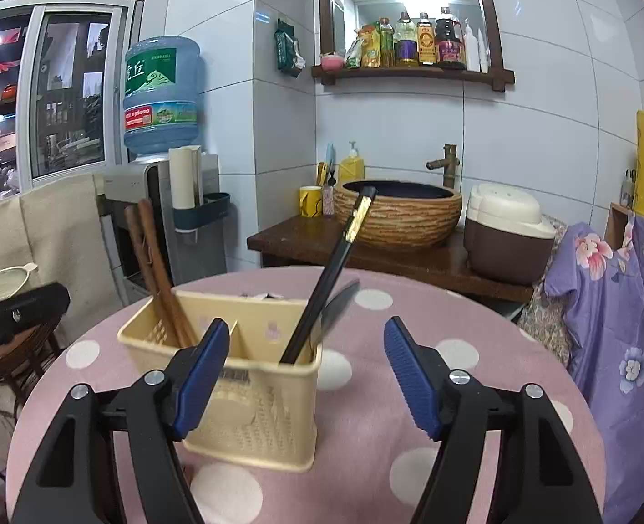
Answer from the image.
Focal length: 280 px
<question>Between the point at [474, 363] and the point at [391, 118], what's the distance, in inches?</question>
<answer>35.5</answer>
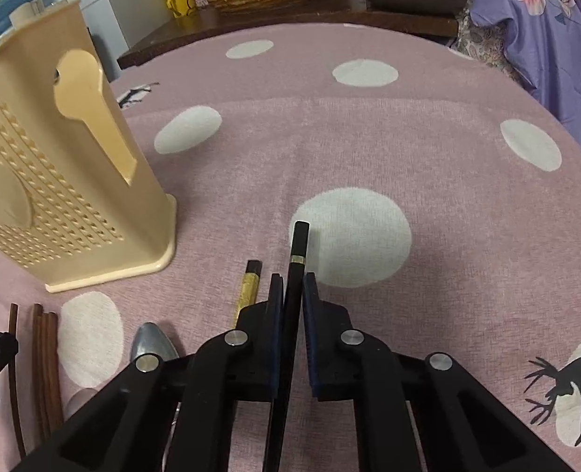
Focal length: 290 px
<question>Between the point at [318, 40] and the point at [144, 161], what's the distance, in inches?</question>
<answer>12.1</answer>
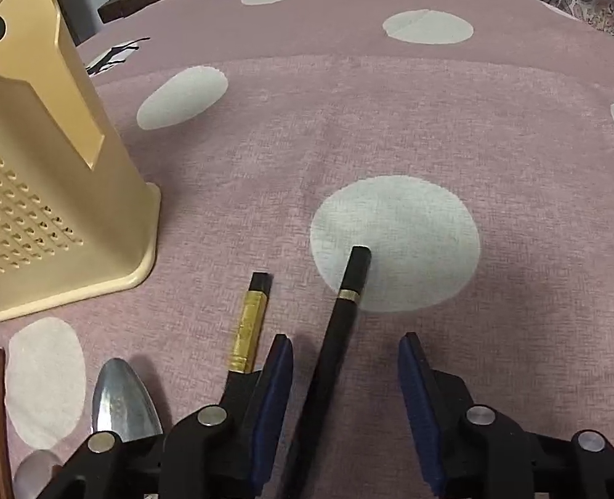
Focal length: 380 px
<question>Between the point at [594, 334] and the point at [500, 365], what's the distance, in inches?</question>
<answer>1.7</answer>
